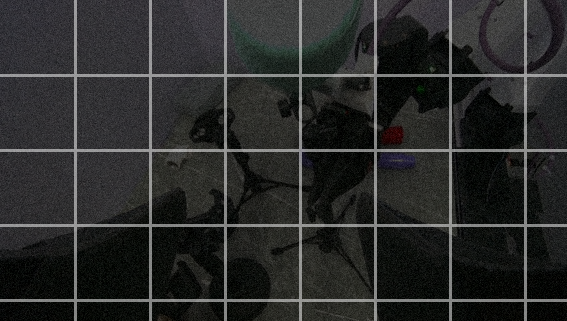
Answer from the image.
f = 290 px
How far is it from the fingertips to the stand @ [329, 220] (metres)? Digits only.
0.288
